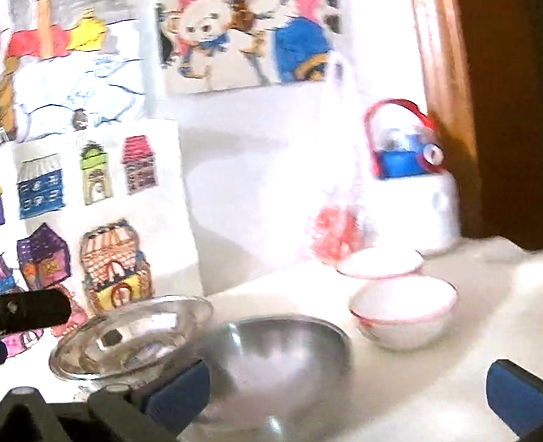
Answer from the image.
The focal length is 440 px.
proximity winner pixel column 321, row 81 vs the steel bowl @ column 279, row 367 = The steel bowl @ column 279, row 367
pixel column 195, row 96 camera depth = 49 centimetres
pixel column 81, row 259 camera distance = 45 centimetres
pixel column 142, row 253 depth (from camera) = 48 centimetres
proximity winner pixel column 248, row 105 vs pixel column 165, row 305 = Pixel column 165, row 305
